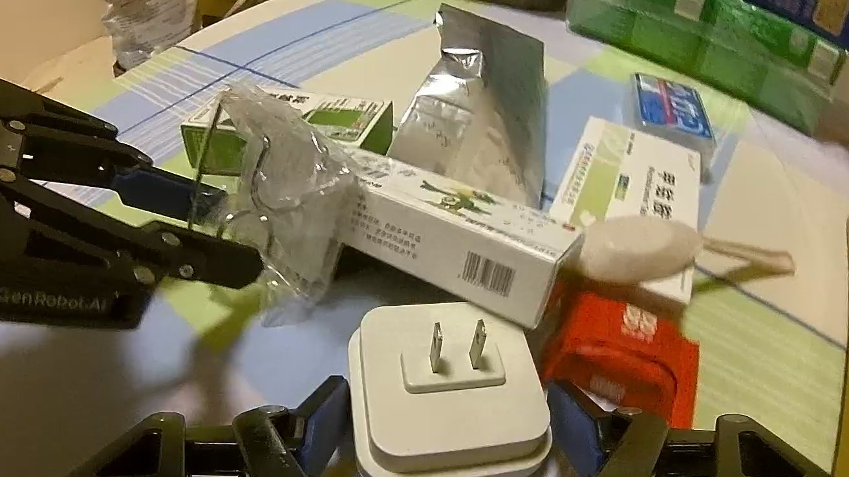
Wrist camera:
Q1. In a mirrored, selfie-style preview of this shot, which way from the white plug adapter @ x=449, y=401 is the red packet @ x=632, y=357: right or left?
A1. left

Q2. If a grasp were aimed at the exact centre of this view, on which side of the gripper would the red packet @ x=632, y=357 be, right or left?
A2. right

